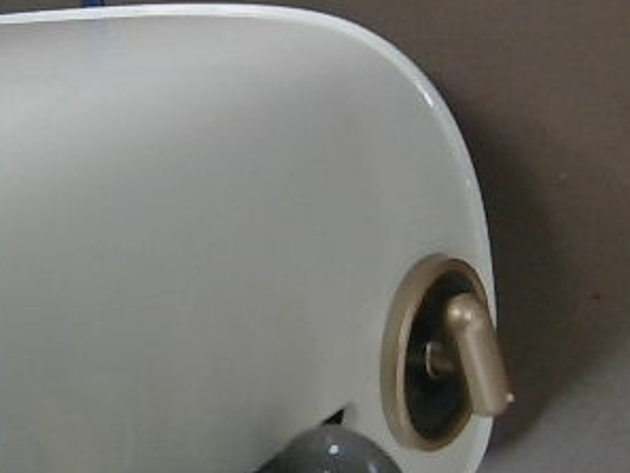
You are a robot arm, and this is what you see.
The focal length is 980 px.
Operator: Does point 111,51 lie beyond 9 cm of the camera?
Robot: yes
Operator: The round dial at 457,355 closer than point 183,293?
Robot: no
